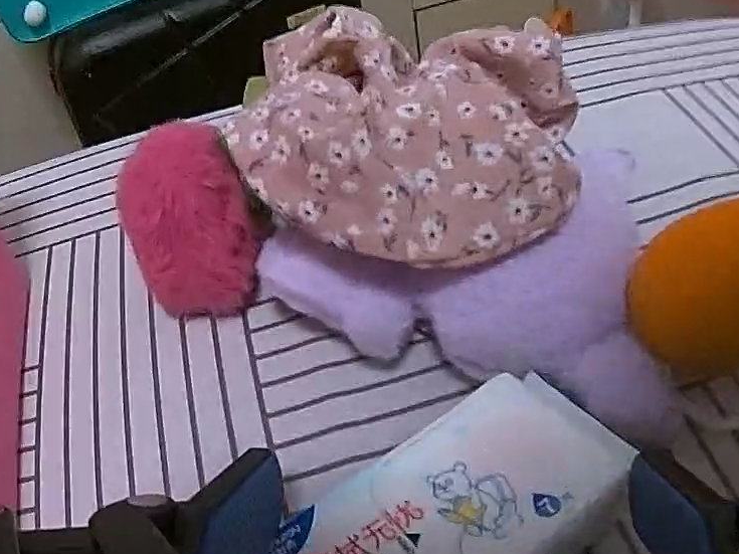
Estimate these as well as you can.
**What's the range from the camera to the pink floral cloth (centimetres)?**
18.0 cm

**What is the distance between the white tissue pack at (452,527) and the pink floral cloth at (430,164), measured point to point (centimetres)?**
8.5 cm

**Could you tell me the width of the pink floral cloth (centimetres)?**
8.5 cm

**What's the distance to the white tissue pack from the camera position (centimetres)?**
15.3 cm

